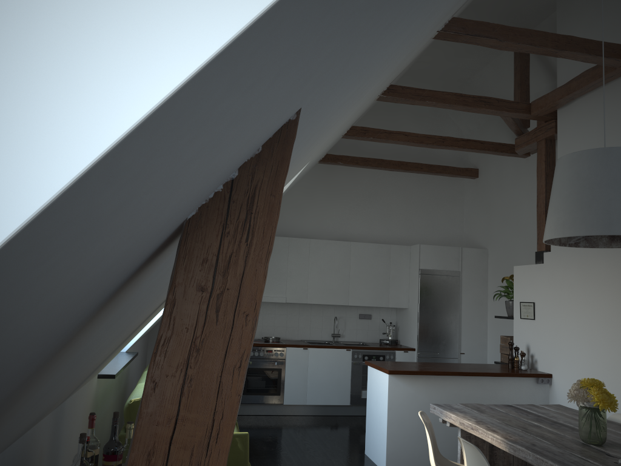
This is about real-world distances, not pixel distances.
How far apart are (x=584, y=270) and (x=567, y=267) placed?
0.24 m

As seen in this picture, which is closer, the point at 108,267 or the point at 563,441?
the point at 108,267

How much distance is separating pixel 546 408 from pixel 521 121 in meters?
3.24

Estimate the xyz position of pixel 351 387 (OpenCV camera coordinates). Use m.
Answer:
(0.55, 2.06, 7.17)

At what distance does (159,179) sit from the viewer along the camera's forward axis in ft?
1.61

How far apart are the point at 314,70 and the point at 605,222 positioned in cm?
273

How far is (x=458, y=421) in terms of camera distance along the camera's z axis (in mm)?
3635

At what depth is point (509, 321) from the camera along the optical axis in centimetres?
715

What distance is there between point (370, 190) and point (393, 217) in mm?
556

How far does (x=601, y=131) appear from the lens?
190 inches

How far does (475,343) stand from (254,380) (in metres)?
3.15

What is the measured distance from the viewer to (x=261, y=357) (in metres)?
6.99

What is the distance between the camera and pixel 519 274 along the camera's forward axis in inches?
232

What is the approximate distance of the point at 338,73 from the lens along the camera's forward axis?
964mm

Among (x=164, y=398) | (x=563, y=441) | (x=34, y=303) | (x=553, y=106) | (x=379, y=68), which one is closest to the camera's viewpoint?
(x=34, y=303)

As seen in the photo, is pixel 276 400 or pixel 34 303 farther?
pixel 276 400

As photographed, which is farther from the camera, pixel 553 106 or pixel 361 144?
pixel 361 144

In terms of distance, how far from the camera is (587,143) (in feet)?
16.3

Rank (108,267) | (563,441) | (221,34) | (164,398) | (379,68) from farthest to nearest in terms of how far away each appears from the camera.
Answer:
(563,441)
(379,68)
(164,398)
(108,267)
(221,34)

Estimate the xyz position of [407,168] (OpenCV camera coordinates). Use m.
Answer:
(1.44, -0.96, 8.01)

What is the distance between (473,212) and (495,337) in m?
1.96

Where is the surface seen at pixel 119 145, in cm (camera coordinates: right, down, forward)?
(-12, -5, 33)

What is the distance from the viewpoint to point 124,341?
9.33ft
